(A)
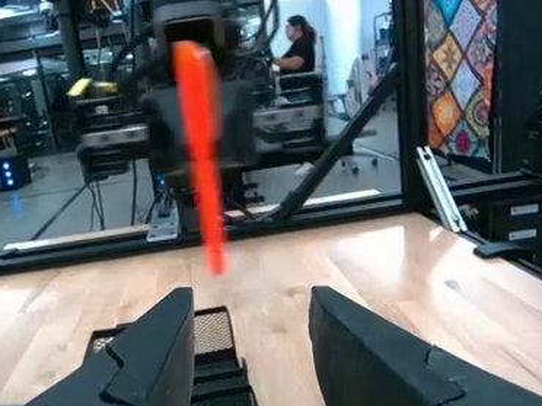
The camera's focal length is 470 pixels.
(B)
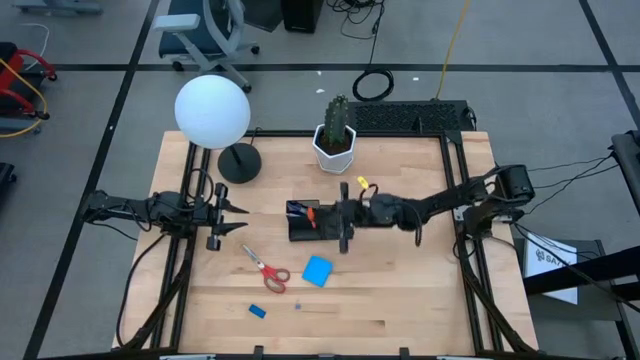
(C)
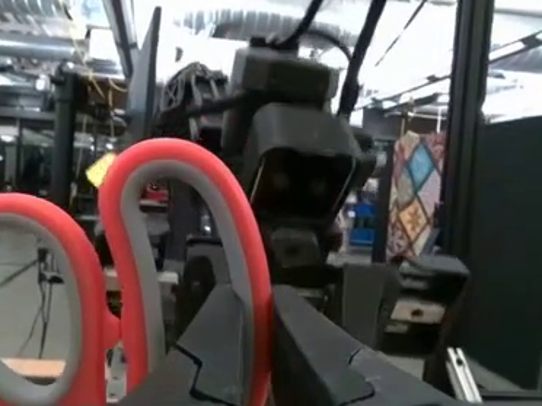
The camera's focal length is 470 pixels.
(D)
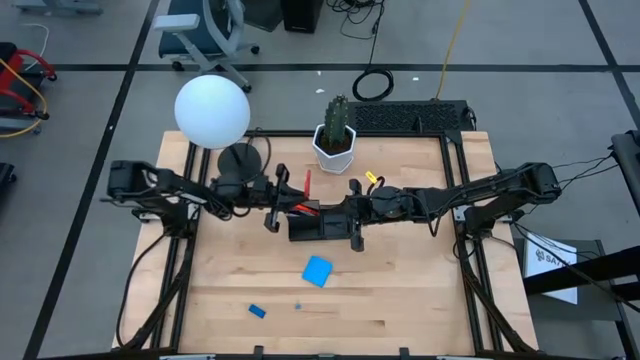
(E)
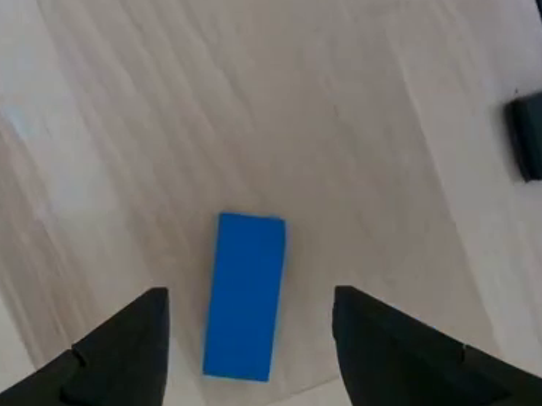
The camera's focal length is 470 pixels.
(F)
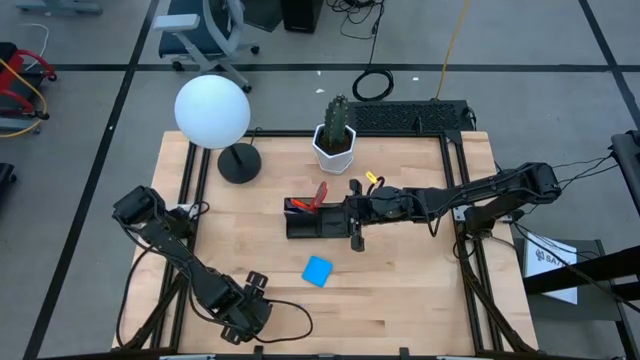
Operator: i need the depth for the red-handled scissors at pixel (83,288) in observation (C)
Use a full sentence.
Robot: The range from the camera to the red-handled scissors at pixel (83,288) in observation (C) is 9.7 centimetres.
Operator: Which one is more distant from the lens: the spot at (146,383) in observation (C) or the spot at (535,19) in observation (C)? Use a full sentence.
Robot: Of the two, the spot at (146,383) in observation (C) and the spot at (535,19) in observation (C), the farther is the spot at (535,19) in observation (C).
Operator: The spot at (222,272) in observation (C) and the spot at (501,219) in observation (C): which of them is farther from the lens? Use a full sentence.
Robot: For the spot at (222,272) in observation (C) versus the spot at (501,219) in observation (C), the deeper object is the spot at (501,219) in observation (C).
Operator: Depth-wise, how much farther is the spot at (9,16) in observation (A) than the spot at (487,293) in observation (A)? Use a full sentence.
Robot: Depth-wise, the spot at (9,16) in observation (A) exceeds the spot at (487,293) in observation (A) by 391.5 centimetres.
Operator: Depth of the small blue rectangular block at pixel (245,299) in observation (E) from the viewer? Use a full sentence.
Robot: The small blue rectangular block at pixel (245,299) in observation (E) has a depth from the camera of 14.0 centimetres.
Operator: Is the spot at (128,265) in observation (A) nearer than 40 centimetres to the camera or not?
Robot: Nope.
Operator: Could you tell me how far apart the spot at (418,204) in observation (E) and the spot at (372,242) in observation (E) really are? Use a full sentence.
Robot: The straight-line distance between the spot at (418,204) in observation (E) and the spot at (372,242) in observation (E) is 1.8 centimetres.
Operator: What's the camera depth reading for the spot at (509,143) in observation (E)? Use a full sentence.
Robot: The range from the camera to the spot at (509,143) in observation (E) is 15.4 centimetres.
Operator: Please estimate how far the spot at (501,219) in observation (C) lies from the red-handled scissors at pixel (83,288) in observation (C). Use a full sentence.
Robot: The distance separating the spot at (501,219) in observation (C) and the red-handled scissors at pixel (83,288) in observation (C) is roughly 360.0 centimetres.
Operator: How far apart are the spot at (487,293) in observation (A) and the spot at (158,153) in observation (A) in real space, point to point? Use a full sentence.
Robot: Between the spot at (487,293) in observation (A) and the spot at (158,153) in observation (A), the distance is 37.6 centimetres.
